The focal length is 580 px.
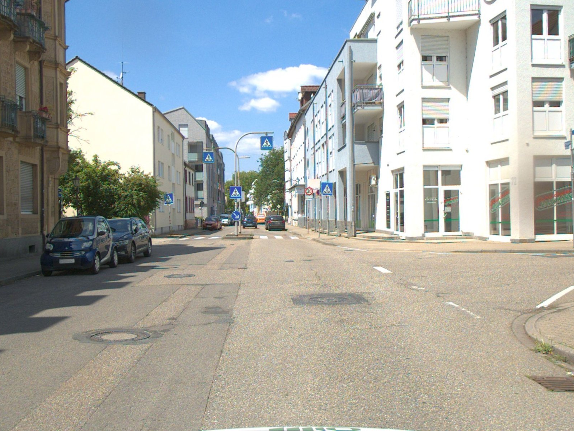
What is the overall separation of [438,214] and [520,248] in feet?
28.1

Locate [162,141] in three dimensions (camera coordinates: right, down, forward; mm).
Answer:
(-10858, -6162, 50475)

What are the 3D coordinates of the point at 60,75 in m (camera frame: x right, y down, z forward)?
(-9.25, -5.43, 23.53)

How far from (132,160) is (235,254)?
86.4 ft

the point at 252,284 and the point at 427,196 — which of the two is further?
the point at 427,196

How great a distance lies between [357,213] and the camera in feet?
129

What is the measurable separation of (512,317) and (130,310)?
5.85 meters

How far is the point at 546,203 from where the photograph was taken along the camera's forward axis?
23.4m

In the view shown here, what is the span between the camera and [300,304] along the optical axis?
9.54 meters

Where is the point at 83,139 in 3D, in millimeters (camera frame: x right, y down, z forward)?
(-15871, -5614, 44952)

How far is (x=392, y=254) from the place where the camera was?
1999 centimetres

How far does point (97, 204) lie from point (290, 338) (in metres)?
36.6

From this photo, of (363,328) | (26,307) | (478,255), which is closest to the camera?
(363,328)

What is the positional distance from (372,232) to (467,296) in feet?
73.5

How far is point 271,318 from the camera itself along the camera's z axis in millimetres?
8489

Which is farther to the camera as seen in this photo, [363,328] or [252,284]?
[252,284]

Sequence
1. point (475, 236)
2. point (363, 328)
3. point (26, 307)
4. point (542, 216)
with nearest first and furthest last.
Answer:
point (363, 328) → point (26, 307) → point (542, 216) → point (475, 236)

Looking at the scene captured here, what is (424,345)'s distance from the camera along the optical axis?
6674 millimetres

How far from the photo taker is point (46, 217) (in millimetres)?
23029

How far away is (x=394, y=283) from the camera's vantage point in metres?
12.1

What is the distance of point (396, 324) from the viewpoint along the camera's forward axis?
7.87 m

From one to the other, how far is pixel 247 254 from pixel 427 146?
10644 millimetres
